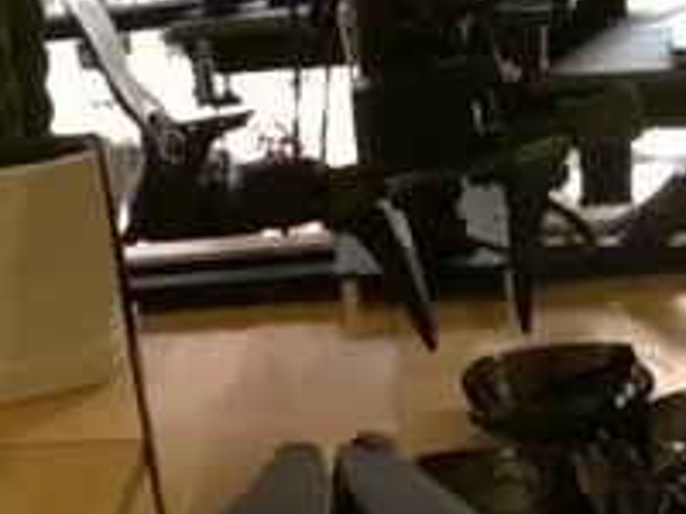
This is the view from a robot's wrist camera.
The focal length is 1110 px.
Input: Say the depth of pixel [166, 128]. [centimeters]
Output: The camera is 241.4 cm from pixel [166, 128].
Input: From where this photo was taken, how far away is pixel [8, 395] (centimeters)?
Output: Its depth is about 61.9 cm.
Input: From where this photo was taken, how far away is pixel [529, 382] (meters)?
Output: The depth is 0.569 m.
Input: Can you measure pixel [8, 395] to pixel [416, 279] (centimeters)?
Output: They're about 25.2 cm apart.
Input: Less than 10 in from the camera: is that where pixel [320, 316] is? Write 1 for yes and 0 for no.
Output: 0
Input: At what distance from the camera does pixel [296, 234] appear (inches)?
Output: It's 33.4 in away.
